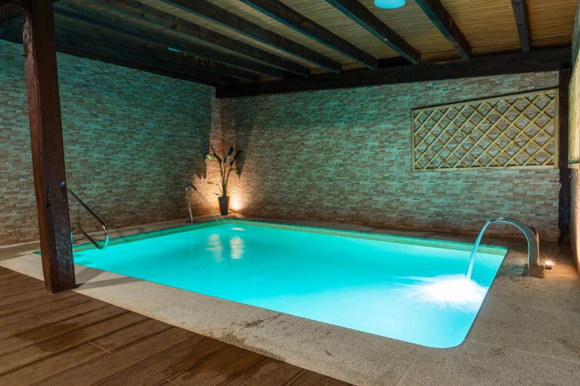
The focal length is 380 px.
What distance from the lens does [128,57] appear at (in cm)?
558

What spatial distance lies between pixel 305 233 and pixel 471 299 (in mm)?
3014

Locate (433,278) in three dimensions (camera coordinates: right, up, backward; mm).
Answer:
(1545, -919, -4092)

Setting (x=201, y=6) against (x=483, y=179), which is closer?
(x=201, y=6)

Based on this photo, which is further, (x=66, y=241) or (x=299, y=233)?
(x=299, y=233)

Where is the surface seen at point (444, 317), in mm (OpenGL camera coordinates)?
(1270, -1021, -3115)

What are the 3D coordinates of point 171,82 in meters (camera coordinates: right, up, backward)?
(-2.17, 2.03, -7.01)

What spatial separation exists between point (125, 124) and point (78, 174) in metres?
1.14

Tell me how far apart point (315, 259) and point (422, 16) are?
3.09 meters

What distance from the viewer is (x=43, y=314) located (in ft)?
8.22

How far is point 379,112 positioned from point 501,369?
4793 millimetres

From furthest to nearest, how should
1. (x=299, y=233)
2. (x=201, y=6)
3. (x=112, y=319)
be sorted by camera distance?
1. (x=299, y=233)
2. (x=201, y=6)
3. (x=112, y=319)

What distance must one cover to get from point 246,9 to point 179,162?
12.4ft

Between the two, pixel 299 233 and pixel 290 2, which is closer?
pixel 290 2

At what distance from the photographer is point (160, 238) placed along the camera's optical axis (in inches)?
236

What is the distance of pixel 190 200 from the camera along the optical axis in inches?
292

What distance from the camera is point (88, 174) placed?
5.89m

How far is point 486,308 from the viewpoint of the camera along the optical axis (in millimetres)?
2435

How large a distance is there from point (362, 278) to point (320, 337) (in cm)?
222

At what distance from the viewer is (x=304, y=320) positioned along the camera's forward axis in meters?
2.30

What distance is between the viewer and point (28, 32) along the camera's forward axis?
276 cm

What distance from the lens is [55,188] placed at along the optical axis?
113 inches

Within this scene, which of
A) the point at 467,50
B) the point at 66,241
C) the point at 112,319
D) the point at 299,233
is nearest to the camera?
the point at 112,319
